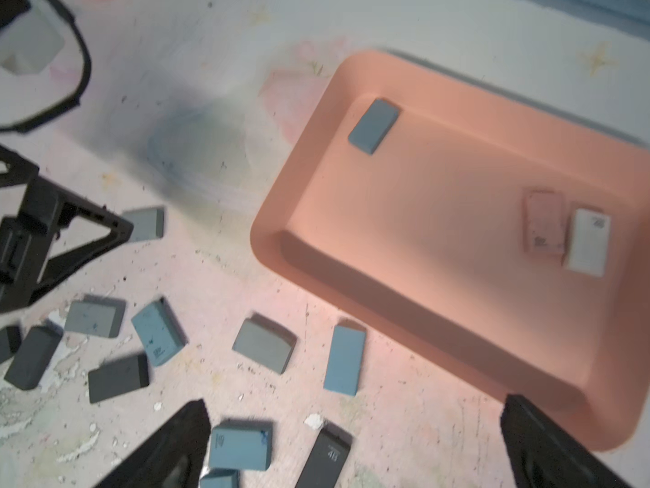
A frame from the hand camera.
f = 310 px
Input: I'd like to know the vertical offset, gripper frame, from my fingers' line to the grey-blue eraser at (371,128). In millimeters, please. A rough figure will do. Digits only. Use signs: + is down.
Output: -45
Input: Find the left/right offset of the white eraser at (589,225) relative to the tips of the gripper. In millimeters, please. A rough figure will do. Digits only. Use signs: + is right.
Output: 187
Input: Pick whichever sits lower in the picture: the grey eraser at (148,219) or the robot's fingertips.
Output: the robot's fingertips
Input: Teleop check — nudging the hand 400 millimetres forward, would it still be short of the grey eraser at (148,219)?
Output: no
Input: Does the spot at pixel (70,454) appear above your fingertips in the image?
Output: no
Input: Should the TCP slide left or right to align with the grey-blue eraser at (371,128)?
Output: right
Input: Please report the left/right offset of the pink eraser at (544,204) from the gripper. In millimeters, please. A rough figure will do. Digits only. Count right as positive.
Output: 157
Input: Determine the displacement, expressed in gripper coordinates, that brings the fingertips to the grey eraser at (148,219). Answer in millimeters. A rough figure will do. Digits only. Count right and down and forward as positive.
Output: -187, 28, 197
